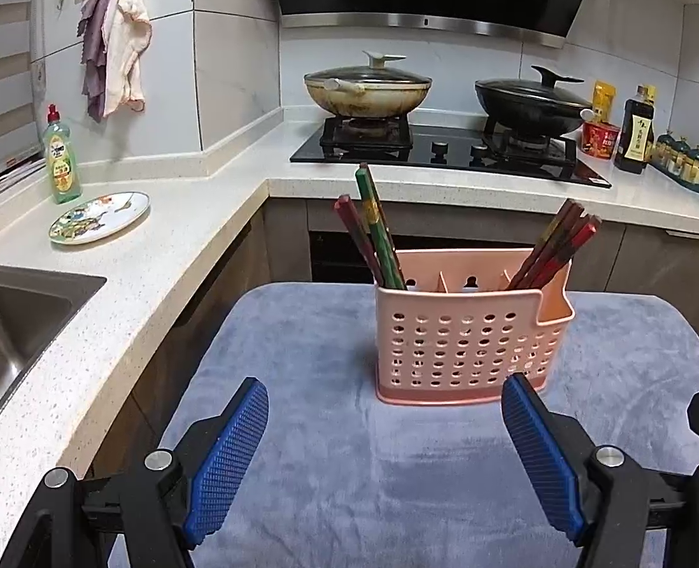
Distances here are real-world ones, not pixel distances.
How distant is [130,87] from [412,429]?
807 millimetres

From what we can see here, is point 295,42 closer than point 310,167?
No

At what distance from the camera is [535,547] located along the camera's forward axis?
236mm

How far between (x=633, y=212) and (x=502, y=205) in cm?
31.6

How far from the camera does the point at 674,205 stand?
706 mm

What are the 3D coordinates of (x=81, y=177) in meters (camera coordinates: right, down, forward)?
(-0.677, -0.257, 0.788)

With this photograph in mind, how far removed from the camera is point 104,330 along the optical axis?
14.56 inches

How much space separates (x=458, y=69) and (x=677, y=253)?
85.4 cm

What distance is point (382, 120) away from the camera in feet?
3.130

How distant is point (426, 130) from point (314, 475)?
1035 millimetres

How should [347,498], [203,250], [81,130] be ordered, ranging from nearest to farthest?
[347,498] → [203,250] → [81,130]

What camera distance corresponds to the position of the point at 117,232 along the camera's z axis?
0.565 metres

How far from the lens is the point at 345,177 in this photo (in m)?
0.751

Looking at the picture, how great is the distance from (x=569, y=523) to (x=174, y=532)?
0.077 meters

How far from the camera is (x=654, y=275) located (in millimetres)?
768

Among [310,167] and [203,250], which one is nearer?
[203,250]

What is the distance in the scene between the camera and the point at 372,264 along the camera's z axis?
28.4 centimetres

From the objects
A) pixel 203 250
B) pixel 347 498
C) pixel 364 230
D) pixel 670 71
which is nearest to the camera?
pixel 364 230

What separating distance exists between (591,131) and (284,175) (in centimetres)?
93.8

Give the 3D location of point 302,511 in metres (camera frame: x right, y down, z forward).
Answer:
(-0.042, 0.189, 0.286)

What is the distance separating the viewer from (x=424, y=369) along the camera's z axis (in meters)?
0.351

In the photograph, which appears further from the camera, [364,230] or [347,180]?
[347,180]

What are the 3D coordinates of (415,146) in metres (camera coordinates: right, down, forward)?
(0.163, -0.348, 0.938)
